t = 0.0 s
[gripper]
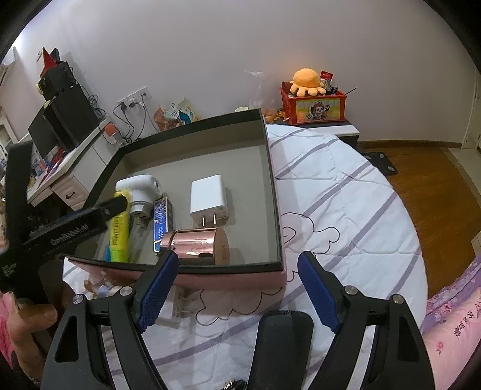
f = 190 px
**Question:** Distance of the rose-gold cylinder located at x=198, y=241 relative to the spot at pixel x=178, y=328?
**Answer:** 9 cm

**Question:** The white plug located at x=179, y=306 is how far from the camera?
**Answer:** 15 cm

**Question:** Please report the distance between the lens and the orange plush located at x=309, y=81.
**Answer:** 72 cm

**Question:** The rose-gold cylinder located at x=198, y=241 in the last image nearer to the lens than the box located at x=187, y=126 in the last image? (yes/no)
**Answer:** yes

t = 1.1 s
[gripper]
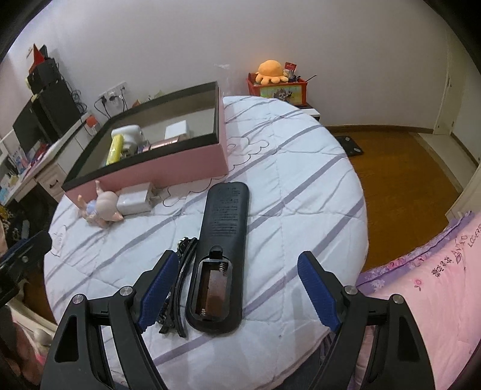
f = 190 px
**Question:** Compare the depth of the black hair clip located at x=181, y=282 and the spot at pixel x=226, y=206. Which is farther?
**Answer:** the spot at pixel x=226, y=206

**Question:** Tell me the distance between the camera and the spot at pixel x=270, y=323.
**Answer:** 12 cm

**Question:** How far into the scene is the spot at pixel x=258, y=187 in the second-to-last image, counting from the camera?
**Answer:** 23 cm

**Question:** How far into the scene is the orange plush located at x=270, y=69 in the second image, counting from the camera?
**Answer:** 82 cm

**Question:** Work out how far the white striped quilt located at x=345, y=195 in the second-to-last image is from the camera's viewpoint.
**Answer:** 19 cm

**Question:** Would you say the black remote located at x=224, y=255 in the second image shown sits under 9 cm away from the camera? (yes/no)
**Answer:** no

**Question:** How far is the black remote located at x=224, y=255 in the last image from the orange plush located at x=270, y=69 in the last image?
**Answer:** 106 cm

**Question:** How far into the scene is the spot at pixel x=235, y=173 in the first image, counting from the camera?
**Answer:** 25 cm

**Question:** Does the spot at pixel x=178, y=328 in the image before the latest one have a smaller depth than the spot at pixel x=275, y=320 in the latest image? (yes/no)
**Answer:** no

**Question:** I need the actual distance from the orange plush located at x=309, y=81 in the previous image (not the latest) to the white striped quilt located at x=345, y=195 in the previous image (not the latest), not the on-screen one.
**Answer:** 84 cm

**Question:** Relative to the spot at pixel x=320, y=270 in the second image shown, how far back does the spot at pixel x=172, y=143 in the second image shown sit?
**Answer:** 10 cm

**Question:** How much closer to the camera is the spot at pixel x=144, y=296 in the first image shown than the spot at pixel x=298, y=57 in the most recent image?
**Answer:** 82 cm

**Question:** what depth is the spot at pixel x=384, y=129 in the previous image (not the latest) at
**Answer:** 106 cm

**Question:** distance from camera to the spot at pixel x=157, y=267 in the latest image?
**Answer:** 9 cm

